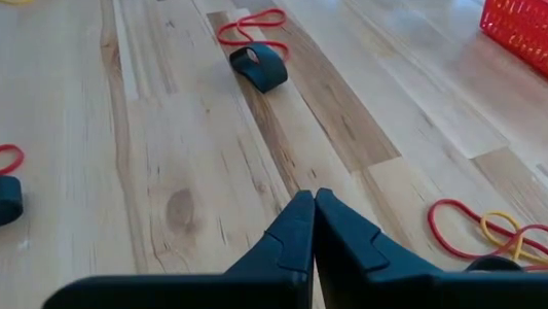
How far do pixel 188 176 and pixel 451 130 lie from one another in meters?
0.197

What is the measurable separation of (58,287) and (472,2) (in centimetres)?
47.5

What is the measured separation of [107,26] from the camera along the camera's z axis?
32.5 centimetres

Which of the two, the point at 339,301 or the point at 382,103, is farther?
the point at 382,103

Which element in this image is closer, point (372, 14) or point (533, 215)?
point (533, 215)

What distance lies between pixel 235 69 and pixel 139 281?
0.265 m

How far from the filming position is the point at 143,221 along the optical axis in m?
0.197

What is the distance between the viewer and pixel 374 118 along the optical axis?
0.842 ft

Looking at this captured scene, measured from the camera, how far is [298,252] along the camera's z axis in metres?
0.065

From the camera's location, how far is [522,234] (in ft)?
0.638

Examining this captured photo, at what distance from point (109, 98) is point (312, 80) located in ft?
0.533

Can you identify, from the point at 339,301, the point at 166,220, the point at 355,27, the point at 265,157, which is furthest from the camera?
the point at 355,27

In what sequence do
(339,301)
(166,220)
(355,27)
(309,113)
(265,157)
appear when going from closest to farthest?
(339,301)
(166,220)
(265,157)
(309,113)
(355,27)

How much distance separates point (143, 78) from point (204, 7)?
0.408 ft

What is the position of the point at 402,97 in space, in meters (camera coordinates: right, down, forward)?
(0.107, -0.048, 0.274)

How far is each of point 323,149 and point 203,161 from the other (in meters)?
0.083

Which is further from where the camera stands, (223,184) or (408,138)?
(408,138)

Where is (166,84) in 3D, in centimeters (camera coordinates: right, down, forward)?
(-8.7, -5.6, 27.3)

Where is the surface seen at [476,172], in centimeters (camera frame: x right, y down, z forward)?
(14.1, 1.3, 22.7)

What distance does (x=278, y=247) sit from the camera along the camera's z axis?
0.067 meters

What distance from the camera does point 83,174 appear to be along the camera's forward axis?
216 millimetres

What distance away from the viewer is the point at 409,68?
0.979 feet

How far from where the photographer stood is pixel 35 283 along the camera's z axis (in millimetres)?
174
